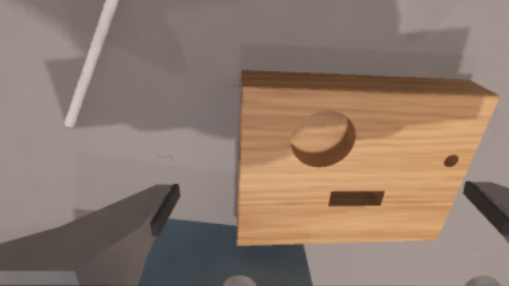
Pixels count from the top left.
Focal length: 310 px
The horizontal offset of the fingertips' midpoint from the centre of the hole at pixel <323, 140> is 9 mm.
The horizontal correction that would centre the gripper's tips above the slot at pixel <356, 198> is 42 mm.
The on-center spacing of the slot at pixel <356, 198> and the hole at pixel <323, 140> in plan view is 36 mm.
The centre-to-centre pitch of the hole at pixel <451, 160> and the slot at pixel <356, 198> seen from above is 44 mm.
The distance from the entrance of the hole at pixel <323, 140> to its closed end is 11 mm.
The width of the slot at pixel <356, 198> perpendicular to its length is 9 mm.
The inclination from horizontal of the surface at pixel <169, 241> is 90°.
